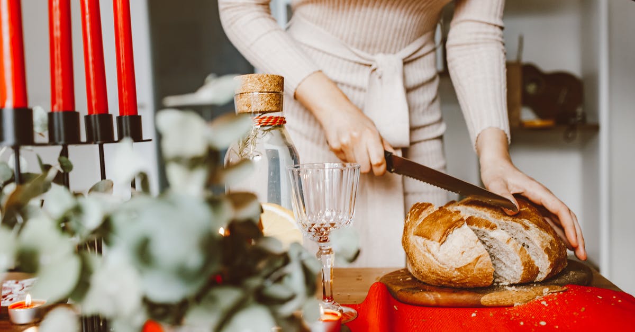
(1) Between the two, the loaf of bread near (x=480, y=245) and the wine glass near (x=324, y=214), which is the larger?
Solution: loaf of bread
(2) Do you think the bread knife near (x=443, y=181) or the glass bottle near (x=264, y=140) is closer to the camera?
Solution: glass bottle
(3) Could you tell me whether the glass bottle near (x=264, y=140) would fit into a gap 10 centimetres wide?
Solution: Yes.
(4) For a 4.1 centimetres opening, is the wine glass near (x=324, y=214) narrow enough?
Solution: No.
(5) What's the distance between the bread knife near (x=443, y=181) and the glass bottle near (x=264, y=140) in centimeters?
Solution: 28.0
